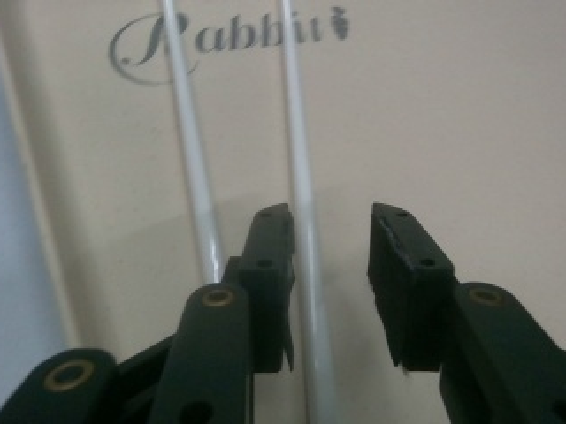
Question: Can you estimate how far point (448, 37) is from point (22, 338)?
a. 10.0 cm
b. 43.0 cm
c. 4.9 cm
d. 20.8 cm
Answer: d.

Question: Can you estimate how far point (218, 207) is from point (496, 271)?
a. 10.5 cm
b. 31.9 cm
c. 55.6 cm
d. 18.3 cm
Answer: a.

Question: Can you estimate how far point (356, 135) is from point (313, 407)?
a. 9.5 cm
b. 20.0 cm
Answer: a.

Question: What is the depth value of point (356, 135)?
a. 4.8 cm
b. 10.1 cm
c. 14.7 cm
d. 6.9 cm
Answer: c.

